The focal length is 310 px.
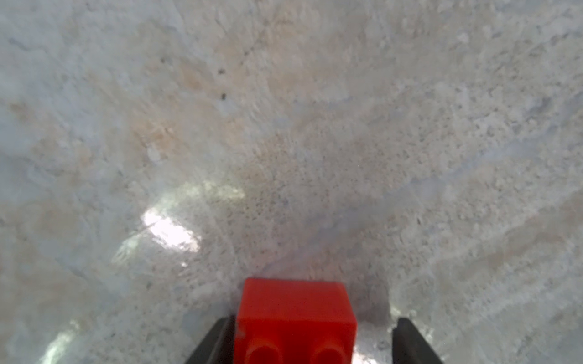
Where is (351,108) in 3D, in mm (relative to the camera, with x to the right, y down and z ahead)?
(18, -21, 90)

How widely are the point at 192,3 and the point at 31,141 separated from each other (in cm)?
5.7

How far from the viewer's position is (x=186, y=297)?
9.9 cm

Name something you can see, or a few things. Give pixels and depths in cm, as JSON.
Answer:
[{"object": "red brick", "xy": [293, 345], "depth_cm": 7.8}, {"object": "white glare", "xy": [167, 231], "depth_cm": 9.5}, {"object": "table", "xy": [356, 68], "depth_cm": 8.7}]

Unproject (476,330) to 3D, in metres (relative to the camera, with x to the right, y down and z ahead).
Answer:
(0.065, 0.048, 0.106)

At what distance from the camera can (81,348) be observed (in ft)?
0.333

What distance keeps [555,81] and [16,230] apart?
16.7cm

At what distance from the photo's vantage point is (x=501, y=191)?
0.315ft

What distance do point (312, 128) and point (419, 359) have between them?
62 millimetres

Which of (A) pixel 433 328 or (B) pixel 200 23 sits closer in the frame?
(B) pixel 200 23

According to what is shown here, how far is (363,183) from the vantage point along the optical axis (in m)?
0.094

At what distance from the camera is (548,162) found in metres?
0.095

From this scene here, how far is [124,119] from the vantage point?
0.089 meters

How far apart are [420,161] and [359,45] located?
3.8 centimetres

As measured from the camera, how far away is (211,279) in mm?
99

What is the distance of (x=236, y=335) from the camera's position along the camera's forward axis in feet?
0.258
